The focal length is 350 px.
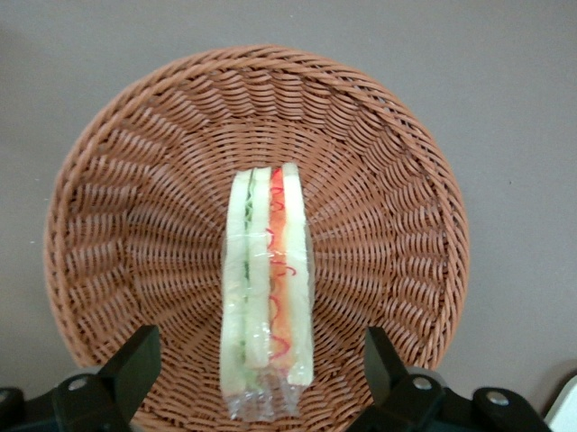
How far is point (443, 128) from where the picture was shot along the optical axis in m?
0.29

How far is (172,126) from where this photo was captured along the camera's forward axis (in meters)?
0.26

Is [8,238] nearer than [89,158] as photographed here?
No

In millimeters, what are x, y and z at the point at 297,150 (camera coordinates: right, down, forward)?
(5, -54, 271)

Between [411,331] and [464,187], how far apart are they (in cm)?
12.8

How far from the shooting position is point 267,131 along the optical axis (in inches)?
10.68

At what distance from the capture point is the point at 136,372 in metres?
0.13

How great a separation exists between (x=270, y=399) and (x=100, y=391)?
3.59 inches

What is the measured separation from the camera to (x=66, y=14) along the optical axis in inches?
10.77

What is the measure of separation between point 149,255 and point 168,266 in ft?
0.06

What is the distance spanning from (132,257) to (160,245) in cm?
2.5

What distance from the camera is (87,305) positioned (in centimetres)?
25.5

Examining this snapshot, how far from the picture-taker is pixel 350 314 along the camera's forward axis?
11.23 inches

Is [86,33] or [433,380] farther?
[86,33]

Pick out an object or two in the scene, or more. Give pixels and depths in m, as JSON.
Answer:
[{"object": "basket", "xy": [136, 226], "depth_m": 0.280}, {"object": "sandwich", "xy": [268, 288], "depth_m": 0.194}]

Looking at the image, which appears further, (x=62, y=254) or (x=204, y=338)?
(x=204, y=338)

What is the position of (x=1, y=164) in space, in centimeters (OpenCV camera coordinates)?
(-23.7, -4.6, 28.5)

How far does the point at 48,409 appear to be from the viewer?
0.321 ft
